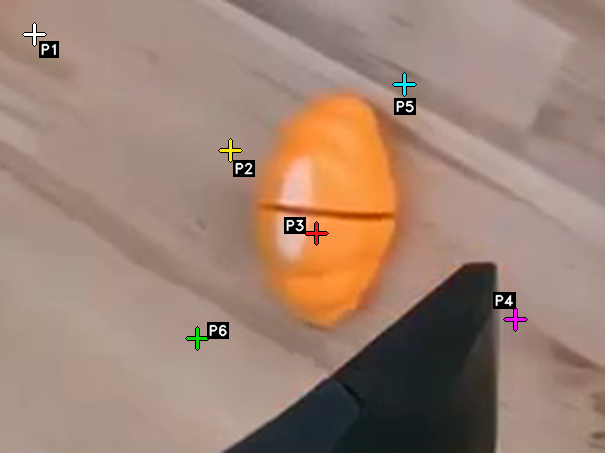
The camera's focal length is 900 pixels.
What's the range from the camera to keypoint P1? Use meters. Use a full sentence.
Along the camera's viewing axis, keypoint P1 is 0.37 m out.
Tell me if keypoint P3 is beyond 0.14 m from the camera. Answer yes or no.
yes
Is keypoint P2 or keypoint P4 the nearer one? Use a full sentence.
Of the two, keypoint P2 and keypoint P4, the one nearest the camera is keypoint P4.
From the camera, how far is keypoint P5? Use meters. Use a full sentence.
Keypoint P5 is at a depth of 0.30 m.
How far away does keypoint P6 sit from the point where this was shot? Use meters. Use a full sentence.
The distance from the camera to keypoint P6 is 0.34 m.
